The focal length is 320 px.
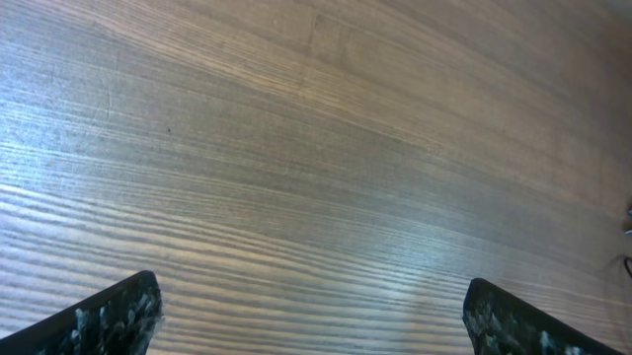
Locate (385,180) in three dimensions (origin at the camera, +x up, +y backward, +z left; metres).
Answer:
(-0.002, -0.313, -0.067)

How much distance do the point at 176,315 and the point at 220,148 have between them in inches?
4.95

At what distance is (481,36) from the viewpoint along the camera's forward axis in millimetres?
413

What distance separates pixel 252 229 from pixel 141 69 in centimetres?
14.7

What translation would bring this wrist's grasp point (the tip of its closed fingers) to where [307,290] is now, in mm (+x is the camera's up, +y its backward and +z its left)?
(-58, -169, 7)

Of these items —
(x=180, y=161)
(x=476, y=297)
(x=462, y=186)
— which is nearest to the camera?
(x=476, y=297)

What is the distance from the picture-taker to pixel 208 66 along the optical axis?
26.1 cm

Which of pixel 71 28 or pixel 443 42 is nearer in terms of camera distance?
pixel 71 28

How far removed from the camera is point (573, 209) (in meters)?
0.43

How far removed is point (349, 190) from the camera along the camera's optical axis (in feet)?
0.97

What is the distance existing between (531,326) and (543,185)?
0.43 m

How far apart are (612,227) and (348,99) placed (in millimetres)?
456

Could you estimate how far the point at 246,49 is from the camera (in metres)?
0.28

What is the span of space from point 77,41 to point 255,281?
0.711 feet

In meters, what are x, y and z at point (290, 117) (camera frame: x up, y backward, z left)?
(0.054, -0.283, 0.023)

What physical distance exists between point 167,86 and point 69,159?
0.275 feet

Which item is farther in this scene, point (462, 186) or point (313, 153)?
point (462, 186)

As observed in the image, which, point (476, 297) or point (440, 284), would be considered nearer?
point (476, 297)

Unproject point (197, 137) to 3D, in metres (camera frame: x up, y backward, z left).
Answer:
(0.032, -0.248, 0.092)

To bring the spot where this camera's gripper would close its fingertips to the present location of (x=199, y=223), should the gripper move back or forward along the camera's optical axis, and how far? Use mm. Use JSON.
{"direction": "forward", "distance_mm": 143}

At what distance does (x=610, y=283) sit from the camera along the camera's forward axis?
43.9 centimetres

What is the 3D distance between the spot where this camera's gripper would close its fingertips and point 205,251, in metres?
0.17

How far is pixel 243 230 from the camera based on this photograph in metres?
0.25

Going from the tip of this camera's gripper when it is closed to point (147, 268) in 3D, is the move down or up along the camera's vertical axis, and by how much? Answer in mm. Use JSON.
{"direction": "down", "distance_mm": 29}

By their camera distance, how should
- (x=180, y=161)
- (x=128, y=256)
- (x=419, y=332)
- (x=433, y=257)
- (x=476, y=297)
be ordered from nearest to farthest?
(x=476, y=297) < (x=128, y=256) < (x=180, y=161) < (x=419, y=332) < (x=433, y=257)

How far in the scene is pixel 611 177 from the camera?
48.5cm

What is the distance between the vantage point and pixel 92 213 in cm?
21.2
